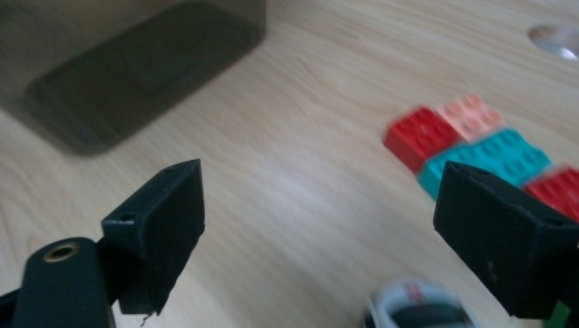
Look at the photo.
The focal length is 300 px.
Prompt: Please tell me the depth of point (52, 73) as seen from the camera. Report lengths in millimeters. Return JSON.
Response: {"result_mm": 262}

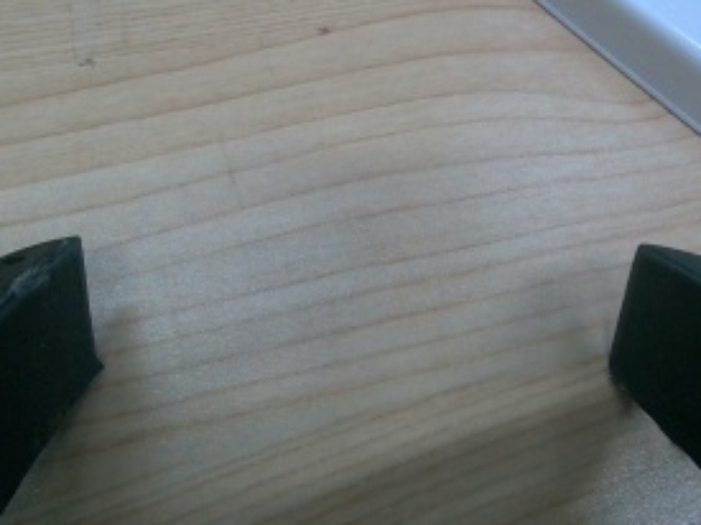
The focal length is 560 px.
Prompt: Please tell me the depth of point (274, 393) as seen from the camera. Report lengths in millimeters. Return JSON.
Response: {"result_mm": 94}

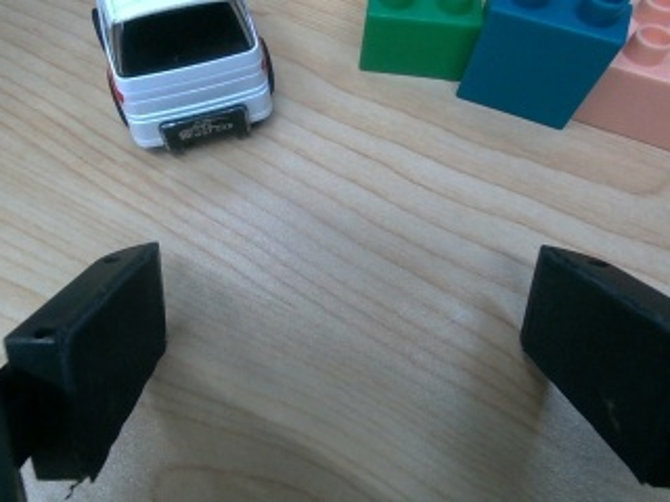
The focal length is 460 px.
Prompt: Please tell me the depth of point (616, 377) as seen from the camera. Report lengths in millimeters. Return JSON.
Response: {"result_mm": 70}

